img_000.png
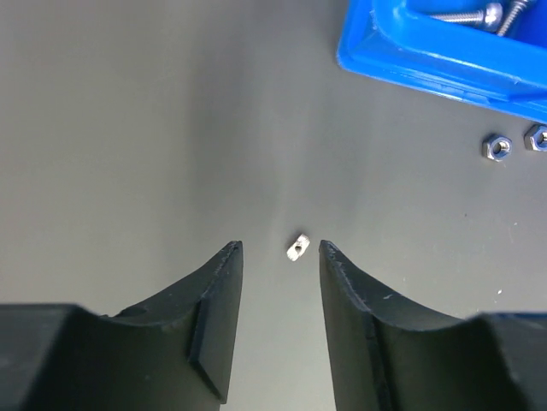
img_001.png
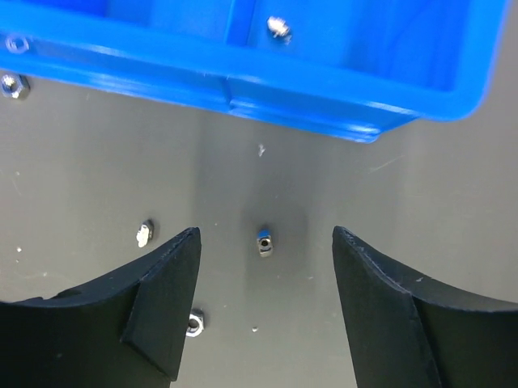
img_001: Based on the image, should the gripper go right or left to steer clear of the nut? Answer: Right
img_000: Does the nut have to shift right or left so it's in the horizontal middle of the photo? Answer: Left
